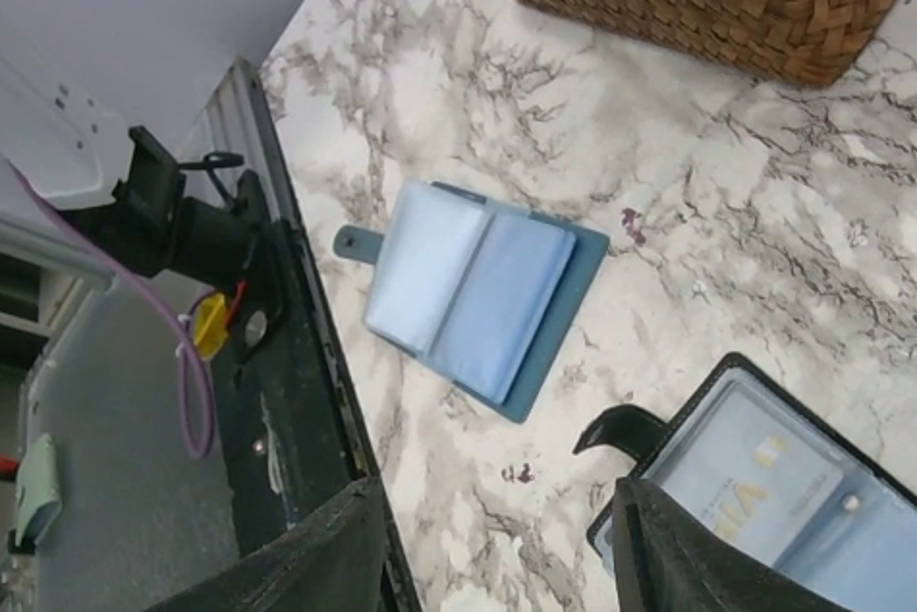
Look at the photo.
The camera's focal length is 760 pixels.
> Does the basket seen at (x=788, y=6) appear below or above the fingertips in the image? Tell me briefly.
In the image, the basket seen at (x=788, y=6) is above the fingertips.
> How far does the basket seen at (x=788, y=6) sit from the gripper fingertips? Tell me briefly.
About 0.231 m.
